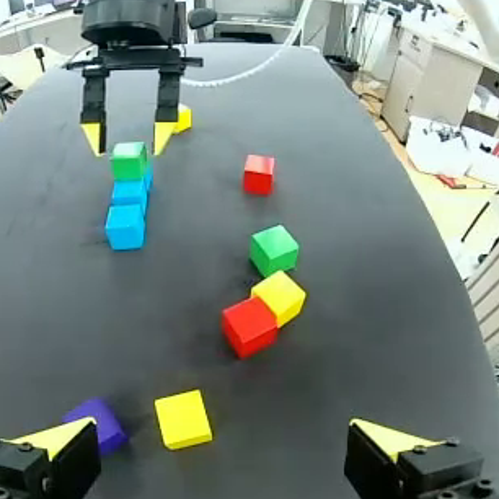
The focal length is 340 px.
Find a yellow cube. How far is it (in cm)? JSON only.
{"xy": [181, 413], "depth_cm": 21.1}
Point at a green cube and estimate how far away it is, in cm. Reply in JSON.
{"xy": [273, 247], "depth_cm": 28.2}
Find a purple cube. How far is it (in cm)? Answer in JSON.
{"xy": [110, 431], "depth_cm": 20.3}
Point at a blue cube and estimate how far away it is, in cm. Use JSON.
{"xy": [124, 227], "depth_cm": 29.5}
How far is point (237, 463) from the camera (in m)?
0.218
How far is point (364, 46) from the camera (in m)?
1.967
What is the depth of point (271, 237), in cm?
28.8
